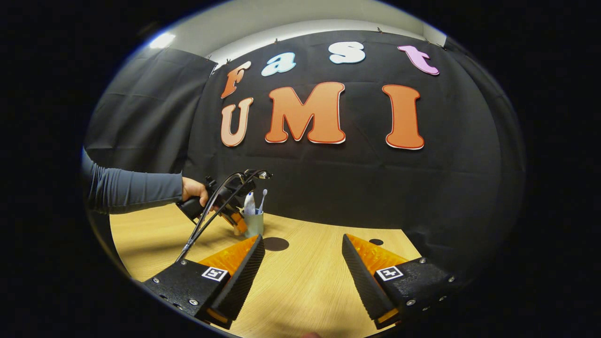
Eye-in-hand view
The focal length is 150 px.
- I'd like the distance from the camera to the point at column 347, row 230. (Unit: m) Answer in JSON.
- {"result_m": 0.558}
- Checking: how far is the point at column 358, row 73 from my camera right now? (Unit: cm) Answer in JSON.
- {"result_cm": 47.0}
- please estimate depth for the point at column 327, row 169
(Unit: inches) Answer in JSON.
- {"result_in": 22.7}
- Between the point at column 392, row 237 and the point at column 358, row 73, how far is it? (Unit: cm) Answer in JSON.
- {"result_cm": 76.8}
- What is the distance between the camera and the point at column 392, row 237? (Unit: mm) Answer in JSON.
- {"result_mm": 462}
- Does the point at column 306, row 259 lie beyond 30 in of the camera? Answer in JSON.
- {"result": false}
